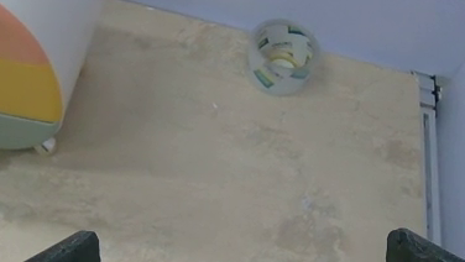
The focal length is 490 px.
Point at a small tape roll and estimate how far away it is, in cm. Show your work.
Location: (282, 50)
Edge pixels: (284, 20), (284, 94)
Size in pixels = 94 - 20 = 74 px
Physical size ≈ 10.5 cm
Distance = focal length · physical size / size in pixels = 490 · 10.5 / 74 = 69.5 cm
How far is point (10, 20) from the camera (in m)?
0.37
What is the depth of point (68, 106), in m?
0.59
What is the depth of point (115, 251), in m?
0.52
